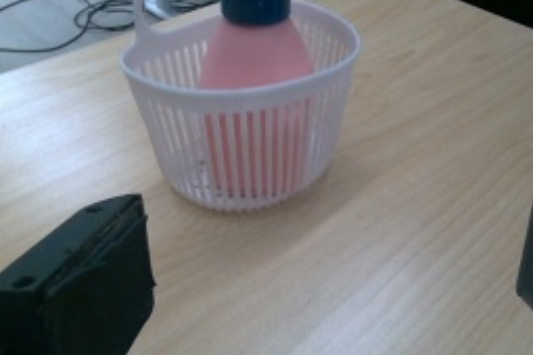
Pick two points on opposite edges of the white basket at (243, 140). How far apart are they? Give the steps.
Real span ≈ 12.1 cm
Edges: (142, 114), (346, 100)
Span in pixels = √((346 - 142)² + (114 - 100)²) = 204 px
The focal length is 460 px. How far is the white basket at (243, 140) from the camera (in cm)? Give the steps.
Distance from the camera = focal length × real span / span in pixels = 460 × 12.1 / 204 = 27.3 cm
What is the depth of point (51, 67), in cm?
41.5
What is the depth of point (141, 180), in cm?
32.0
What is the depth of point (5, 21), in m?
1.782
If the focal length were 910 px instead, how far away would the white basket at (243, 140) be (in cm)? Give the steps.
Distance from the camera = focal length × real span / span in pixels = 910 × 12.1 / 204 = 54.0 cm
